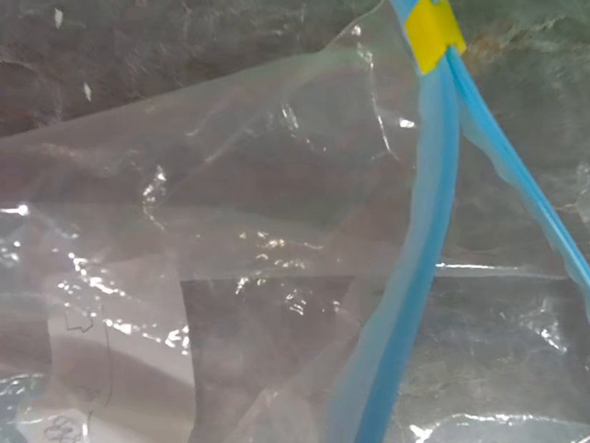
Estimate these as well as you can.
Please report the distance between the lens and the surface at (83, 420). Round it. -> 18 cm, roughly.
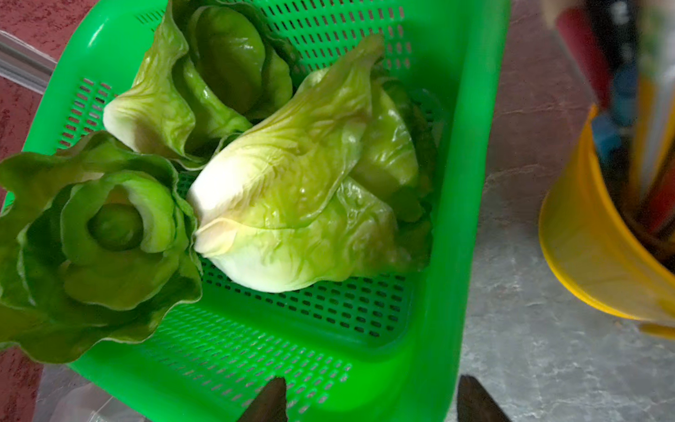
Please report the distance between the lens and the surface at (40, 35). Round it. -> 41 cm, roughly.
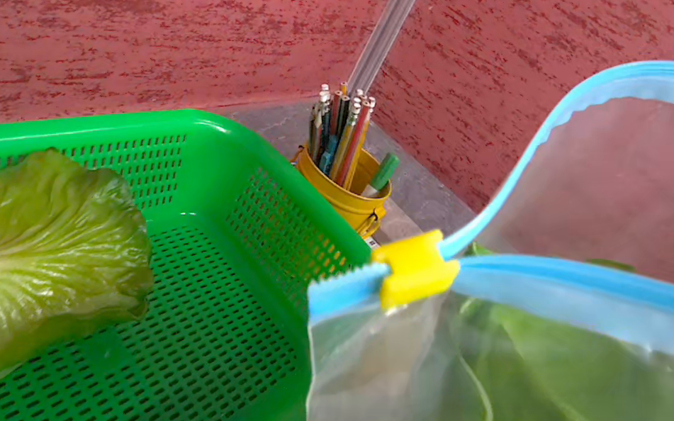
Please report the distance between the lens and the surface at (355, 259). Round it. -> 41 cm, roughly.
